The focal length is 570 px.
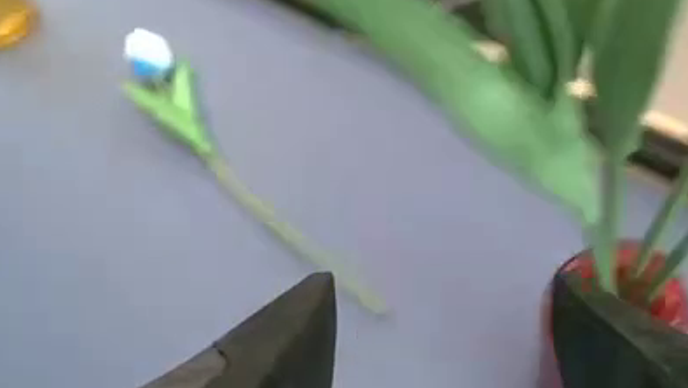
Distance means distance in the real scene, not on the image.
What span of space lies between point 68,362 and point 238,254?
12.3cm

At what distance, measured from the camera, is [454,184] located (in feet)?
1.173

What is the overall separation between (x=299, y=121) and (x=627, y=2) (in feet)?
1.055

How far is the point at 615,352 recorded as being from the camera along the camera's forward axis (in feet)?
0.252

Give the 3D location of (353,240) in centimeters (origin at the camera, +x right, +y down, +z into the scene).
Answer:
(0.7, 2.9, 35.6)

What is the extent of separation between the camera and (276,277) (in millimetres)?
358

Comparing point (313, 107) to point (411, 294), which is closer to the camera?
point (411, 294)

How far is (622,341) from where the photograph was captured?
0.244 ft

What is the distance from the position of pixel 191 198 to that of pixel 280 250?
0.290 ft

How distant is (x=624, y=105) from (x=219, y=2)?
0.469 metres

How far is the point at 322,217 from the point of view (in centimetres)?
37.2

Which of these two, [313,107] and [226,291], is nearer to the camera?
[226,291]

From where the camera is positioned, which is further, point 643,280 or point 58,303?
point 58,303

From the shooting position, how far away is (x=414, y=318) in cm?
31.7

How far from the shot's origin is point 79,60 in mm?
542

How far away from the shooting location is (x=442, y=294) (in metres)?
0.320

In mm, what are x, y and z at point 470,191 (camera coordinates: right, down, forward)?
(81, -2, 351)

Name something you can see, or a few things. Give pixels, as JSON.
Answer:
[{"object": "green leaves", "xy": [603, 79]}, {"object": "red vase", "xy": [648, 297]}]
